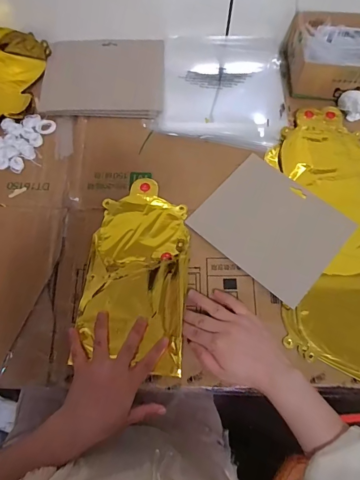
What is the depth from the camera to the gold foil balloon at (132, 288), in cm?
48.3
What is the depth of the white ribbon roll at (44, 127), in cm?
56.6
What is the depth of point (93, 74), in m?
0.602
